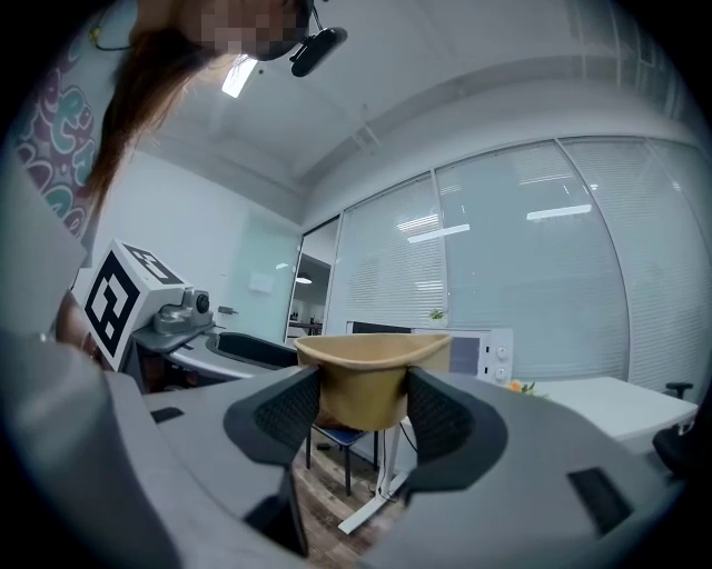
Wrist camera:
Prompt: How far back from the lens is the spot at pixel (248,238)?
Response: 189.2 centimeters

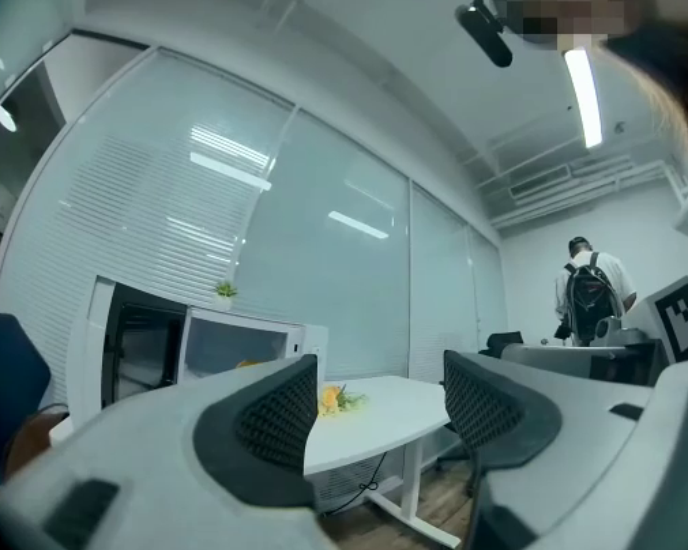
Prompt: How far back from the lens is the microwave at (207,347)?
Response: 71.0 centimeters

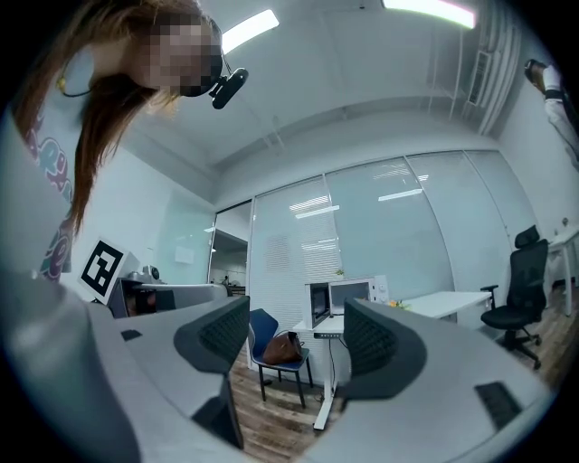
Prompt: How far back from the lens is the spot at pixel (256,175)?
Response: 216.8 centimeters

